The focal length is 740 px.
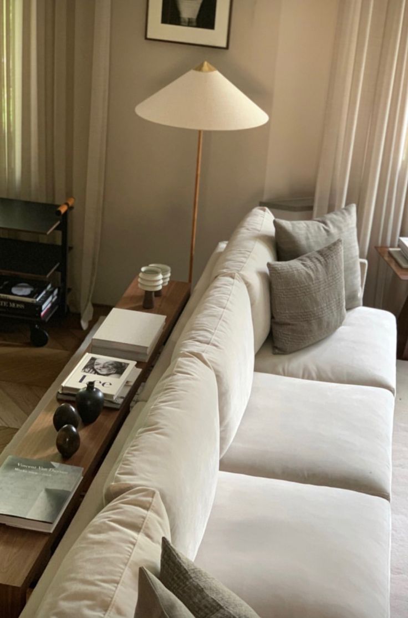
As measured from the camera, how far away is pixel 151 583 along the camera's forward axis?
4.04ft

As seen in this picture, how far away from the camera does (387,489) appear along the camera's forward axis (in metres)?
2.23

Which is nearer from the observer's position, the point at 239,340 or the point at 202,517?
the point at 202,517

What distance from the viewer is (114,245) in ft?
13.5

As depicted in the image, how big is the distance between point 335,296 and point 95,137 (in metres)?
1.56

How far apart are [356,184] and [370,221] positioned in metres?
0.21

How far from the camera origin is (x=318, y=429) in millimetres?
2441

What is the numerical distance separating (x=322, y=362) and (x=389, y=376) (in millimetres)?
264

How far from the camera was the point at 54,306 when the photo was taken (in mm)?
3850

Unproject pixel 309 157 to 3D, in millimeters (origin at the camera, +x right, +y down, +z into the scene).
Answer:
(553, -795, 3859)

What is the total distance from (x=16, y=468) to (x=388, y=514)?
106cm

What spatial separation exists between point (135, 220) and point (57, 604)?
116 inches

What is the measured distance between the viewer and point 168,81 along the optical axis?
147 inches

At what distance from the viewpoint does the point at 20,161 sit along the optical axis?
12.7ft

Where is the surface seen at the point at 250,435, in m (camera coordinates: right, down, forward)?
(0.15, 0.41, 2.39)

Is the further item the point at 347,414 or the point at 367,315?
the point at 367,315

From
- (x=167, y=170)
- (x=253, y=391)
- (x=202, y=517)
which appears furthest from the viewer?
(x=167, y=170)

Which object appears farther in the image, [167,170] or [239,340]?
[167,170]

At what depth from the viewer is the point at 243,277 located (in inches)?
109

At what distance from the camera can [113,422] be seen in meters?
2.23

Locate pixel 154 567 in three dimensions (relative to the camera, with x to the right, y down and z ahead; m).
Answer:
(-0.09, 0.49, 1.41)

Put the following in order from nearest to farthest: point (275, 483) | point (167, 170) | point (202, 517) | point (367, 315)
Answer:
1. point (202, 517)
2. point (275, 483)
3. point (367, 315)
4. point (167, 170)

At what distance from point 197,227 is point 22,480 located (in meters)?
2.32
